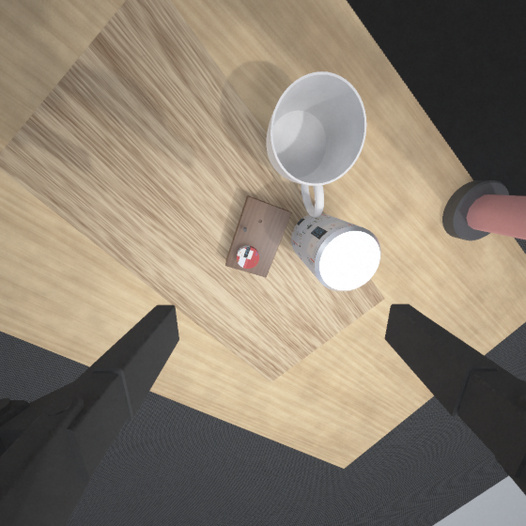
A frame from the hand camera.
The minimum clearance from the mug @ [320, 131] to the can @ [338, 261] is 0.2 inches.
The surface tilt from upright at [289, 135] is 90°.
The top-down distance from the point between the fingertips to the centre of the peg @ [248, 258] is 1.2 inches.
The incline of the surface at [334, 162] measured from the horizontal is 85°.
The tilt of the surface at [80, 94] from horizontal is 0°.
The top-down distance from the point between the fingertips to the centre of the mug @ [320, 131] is 4.9 inches.
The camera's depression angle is 68°.
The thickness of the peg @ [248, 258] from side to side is 1.2 inches.
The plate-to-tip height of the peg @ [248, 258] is 0.3 inches.
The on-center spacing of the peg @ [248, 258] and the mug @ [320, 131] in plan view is 6.1 inches.
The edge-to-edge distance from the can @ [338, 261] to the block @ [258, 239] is 0.7 inches.
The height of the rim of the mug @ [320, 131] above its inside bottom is 3.0 inches.
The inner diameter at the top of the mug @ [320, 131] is 3.5 inches.
